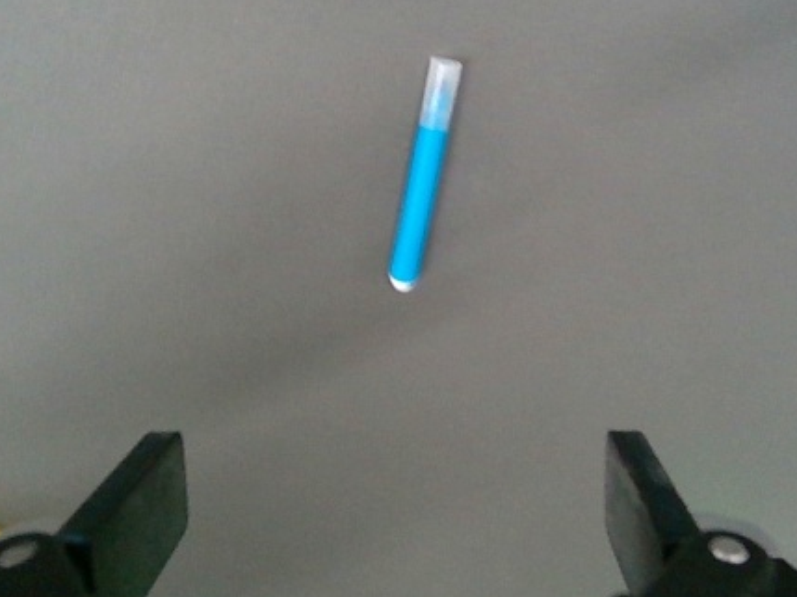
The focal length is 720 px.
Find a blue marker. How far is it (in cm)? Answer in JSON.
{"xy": [443, 84], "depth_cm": 36.0}
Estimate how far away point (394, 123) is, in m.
0.376
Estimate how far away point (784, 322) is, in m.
0.445
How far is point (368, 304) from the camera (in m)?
0.422
